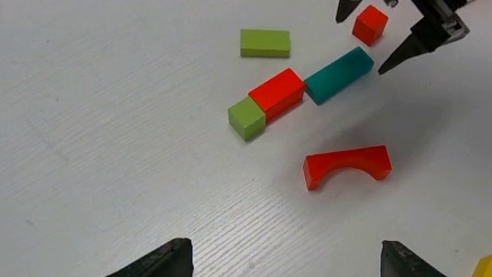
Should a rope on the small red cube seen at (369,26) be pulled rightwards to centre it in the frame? no
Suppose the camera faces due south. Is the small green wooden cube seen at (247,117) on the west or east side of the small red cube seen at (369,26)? east
